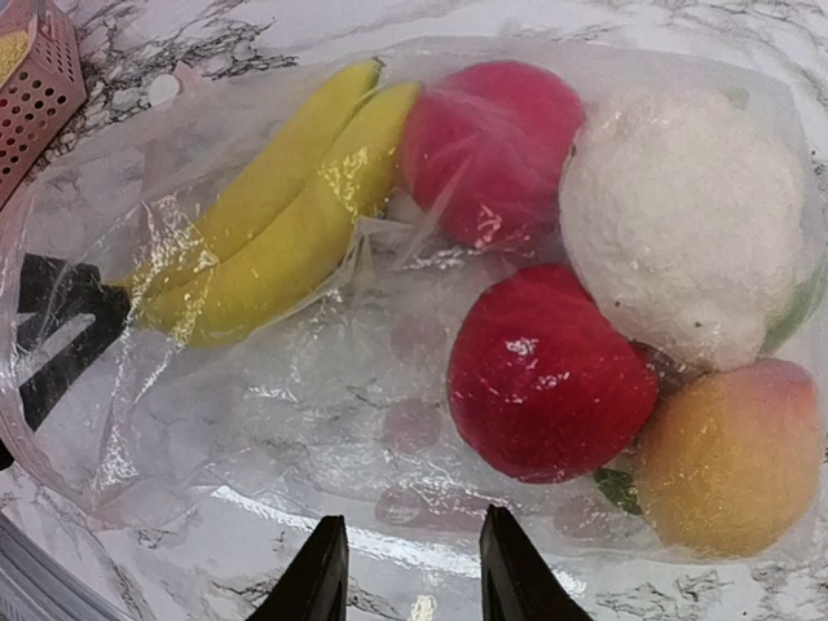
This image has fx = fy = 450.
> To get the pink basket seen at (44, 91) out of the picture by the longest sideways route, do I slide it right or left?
right
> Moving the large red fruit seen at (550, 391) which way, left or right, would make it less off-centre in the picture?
left
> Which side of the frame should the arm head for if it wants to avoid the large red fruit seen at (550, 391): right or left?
left
